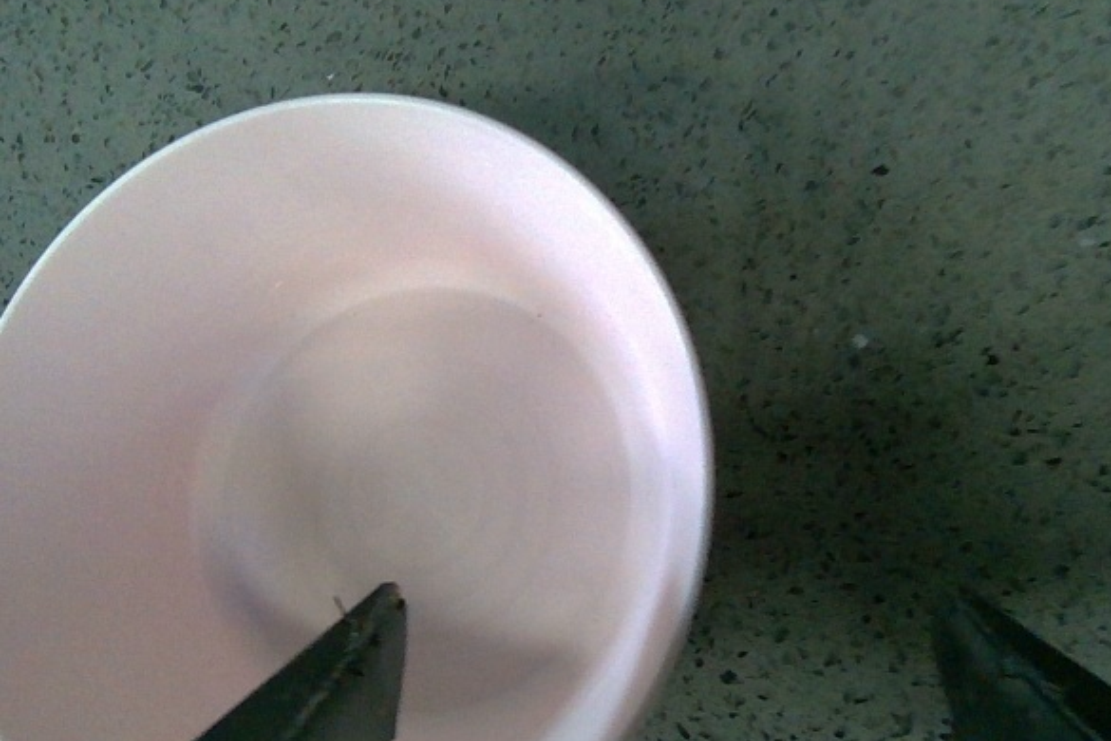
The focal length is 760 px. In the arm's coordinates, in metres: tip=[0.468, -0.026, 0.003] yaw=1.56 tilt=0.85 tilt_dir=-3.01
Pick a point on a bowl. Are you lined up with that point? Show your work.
Bowl: pixel (352, 344)
Where the gripper would land if it went straight down: (667, 604)
Gap right in the image ~ -0.063 m
Gap up in the image ~ 0.052 m
Image right, in the arm's axes = (cos(yaw), sin(yaw)) = (cos(1.56), sin(1.56)) = (0.011, 1.000)
Image up, in the arm's axes = (-sin(yaw), cos(yaw)) = (-1.000, 0.011)
Move = gap right * image right + gap up * image up = -0.063 * (0.011, 1.000) + 0.052 * (-1.000, 0.011) = (-0.053, -0.062) m
New position = tip + move = (0.468, -0.026) + (-0.053, -0.062) = (0.415, -0.088) m
Distance to move = sqrt((-0.053)**2 + (-0.062)**2) = 0.082 m
Lined up (within 0.02 m)? 0.082 >= 0.02, so no
